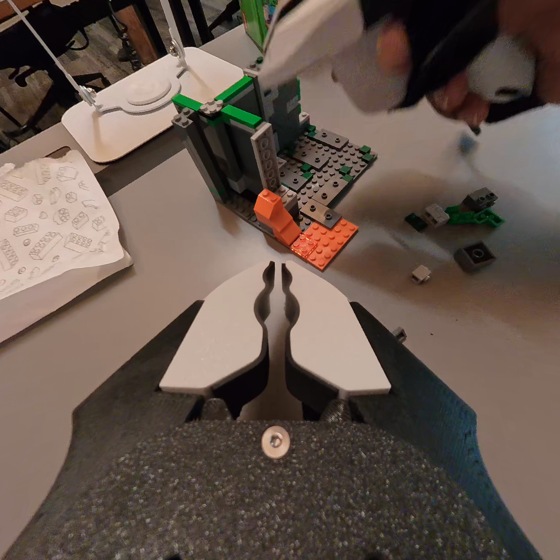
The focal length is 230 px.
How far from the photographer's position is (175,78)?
1.061ft

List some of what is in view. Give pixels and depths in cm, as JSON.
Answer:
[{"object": "desk", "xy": [151, 212], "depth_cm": 23.2}, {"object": "white paper bag", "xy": [45, 218], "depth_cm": 22.8}]

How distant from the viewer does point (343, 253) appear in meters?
0.185

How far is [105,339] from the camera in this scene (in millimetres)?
180

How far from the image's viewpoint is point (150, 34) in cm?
131.7

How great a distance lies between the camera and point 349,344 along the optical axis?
0.077 m

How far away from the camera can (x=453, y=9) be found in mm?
84

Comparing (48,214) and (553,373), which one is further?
(48,214)

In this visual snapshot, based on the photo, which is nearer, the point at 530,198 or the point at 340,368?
the point at 340,368

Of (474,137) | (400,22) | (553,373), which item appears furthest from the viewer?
(474,137)

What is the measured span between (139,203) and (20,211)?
0.112 meters

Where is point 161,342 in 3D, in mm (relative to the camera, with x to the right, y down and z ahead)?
(-38, 20, 76)

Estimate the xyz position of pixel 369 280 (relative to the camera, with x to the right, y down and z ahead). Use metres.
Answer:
(0.066, 0.000, 0.173)

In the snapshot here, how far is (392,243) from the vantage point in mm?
183

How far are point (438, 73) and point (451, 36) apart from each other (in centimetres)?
1.3

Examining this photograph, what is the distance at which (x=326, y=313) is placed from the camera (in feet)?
0.292

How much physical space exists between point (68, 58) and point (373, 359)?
3.582m

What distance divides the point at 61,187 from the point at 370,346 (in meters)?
0.310
